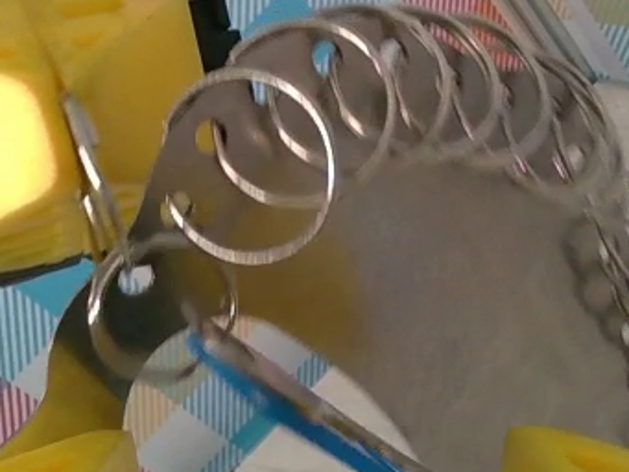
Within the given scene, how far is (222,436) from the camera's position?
91.7cm

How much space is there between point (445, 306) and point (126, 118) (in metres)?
0.050

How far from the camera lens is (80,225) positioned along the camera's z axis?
102mm

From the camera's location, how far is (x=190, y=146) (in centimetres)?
8.6

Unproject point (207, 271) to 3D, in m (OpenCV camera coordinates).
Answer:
(-0.013, 0.004, 0.087)

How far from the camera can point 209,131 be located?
0.087 m

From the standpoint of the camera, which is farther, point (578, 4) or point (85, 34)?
point (578, 4)

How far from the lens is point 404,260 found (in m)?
0.094

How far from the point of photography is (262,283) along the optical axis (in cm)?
8.9

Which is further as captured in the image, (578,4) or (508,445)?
(578,4)

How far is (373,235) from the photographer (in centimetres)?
9.2

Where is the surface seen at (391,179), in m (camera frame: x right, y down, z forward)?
(0.010, -0.007, 0.092)

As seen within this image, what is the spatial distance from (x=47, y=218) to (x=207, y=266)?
1.00 inches

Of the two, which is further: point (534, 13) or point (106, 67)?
point (534, 13)

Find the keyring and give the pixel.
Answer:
(604, 273)

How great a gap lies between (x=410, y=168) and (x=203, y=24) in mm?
101

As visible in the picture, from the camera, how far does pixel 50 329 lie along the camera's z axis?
78.7 cm
